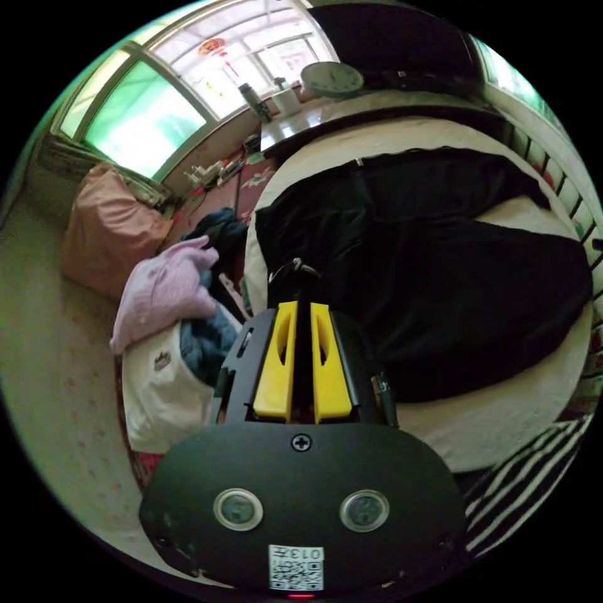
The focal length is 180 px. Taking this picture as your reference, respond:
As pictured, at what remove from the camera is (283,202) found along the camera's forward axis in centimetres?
44.9

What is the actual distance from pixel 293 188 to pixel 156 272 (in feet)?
1.38

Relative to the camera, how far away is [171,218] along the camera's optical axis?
1.26 meters

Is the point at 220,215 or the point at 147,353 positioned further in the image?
the point at 220,215

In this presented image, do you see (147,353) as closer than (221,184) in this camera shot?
Yes

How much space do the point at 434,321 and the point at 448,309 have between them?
0.04m

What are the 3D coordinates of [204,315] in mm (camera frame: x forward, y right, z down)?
(328, -204, 16)

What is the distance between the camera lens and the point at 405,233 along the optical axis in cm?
32.4

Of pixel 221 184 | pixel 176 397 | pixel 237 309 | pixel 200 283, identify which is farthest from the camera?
pixel 221 184

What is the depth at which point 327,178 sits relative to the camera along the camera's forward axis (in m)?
0.46

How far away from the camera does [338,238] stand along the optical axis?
389 millimetres

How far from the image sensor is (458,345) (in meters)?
0.23

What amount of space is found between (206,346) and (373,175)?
0.59m

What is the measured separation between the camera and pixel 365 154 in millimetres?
440

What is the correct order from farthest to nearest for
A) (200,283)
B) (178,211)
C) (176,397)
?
(178,211)
(200,283)
(176,397)

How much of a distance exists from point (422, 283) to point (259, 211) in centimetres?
45.7

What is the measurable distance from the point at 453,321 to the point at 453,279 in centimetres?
8.4

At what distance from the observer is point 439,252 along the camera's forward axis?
287 mm

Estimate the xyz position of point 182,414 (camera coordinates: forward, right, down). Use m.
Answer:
(0.242, -0.224, 0.198)

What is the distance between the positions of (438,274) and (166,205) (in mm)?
2125

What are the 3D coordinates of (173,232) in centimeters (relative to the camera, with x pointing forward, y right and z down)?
(112.6, -105.9, -60.7)

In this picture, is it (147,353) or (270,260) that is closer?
(147,353)

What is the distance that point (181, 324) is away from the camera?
0.30 meters
